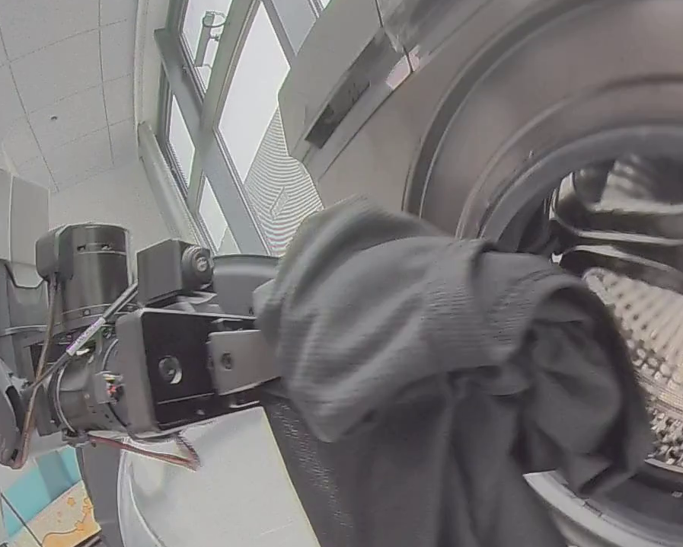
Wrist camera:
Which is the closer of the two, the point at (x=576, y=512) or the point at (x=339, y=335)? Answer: the point at (x=339, y=335)
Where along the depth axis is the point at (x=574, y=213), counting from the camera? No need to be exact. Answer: approx. 507 mm
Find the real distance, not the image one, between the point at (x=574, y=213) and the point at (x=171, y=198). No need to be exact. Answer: approx. 3667 mm
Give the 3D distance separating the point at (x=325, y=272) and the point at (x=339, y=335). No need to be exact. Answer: approx. 27 mm
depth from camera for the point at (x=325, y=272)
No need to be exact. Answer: approx. 137 mm
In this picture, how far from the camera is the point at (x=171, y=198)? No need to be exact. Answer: approx. 3642 mm
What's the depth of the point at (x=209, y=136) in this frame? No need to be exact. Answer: approx. 2707 mm
